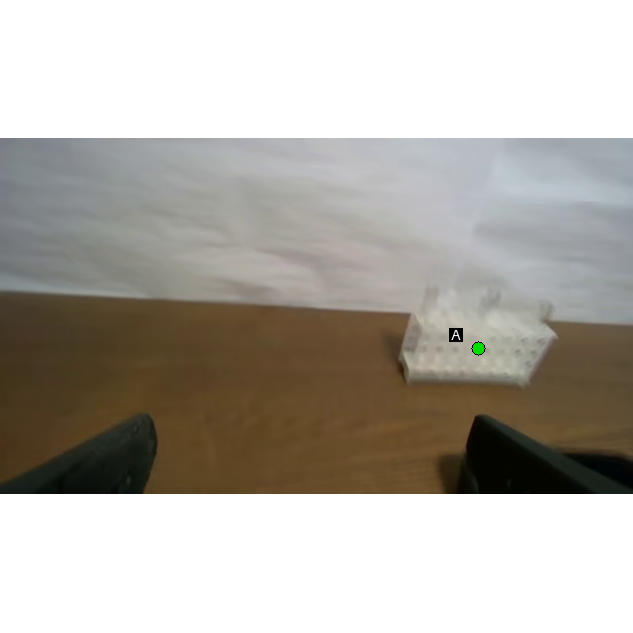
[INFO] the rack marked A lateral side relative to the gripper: right
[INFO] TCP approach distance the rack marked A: 0.302 m
